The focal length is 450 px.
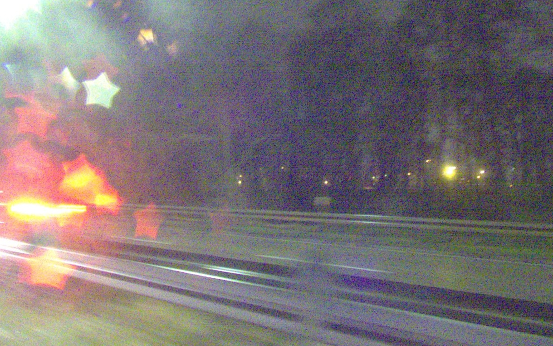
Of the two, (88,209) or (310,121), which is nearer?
(88,209)

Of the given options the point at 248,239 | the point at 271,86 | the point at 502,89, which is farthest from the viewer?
the point at 502,89

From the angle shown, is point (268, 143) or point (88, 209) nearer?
point (88, 209)

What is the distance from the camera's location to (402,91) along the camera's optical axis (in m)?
47.0

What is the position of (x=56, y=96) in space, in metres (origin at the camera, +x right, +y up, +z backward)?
(-28.73, 9.62, -56.78)

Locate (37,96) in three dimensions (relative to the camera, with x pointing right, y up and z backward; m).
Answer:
(-33.53, 10.38, -61.02)

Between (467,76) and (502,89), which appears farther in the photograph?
(502,89)

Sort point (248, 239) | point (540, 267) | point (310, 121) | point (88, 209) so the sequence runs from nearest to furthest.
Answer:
point (540, 267) → point (88, 209) → point (248, 239) → point (310, 121)

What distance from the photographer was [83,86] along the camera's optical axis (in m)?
56.8

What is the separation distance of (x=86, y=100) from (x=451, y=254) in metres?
56.6

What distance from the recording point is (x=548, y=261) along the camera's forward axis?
10.4 meters

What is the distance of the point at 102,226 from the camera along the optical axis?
11540 millimetres

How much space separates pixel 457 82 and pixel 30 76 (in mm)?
53537

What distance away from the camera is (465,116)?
108 ft

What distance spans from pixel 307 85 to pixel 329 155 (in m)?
5.48

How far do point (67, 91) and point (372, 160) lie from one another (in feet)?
140

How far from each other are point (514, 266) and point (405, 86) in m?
38.6

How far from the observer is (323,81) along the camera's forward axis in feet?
105

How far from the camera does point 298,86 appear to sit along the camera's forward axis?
33.3 meters

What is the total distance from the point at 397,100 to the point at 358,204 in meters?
15.4

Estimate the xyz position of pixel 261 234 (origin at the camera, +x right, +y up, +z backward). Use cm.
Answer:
(-53, -198, -1510)

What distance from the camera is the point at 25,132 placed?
40.3 meters

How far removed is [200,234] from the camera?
14910mm
